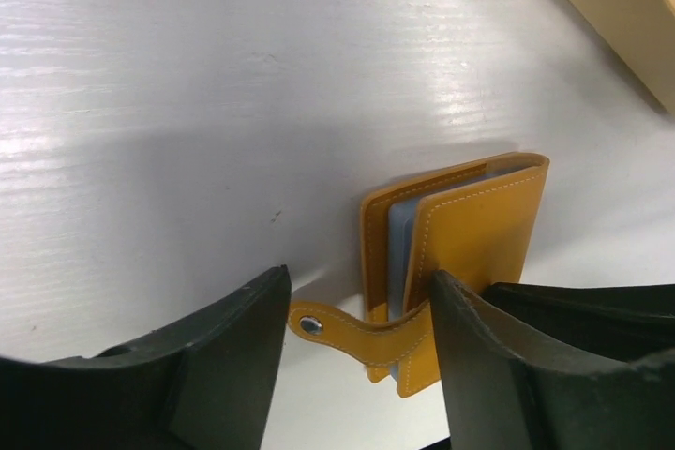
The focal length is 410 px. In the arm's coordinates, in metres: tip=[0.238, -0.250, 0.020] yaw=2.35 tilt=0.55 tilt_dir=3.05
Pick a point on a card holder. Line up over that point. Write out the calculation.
Card holder: at (476, 197)
Spot straight below the gripper: (346, 255)
Offset right in the image ~ 0.043 m
Offset up in the image ~ 0.026 m
Image right, in the arm's axes = (cos(yaw), sin(yaw)) = (cos(2.35), sin(2.35)) = (-0.703, 0.711)
Image up, in the arm's axes = (-sin(yaw), cos(yaw)) = (-0.711, -0.703)
Move = offset right * image right + offset up * image up = 0.043 * (-0.703, 0.711) + 0.026 * (-0.711, -0.703) = (-0.049, 0.012) m
Target = tip + move = (0.238, -0.250) + (-0.049, 0.012) = (0.189, -0.238) m
Length of the move = sqrt((-0.049)**2 + 0.012**2) = 0.050 m
Lined up already (within 0.02 m)? 0.050 >= 0.02, so no
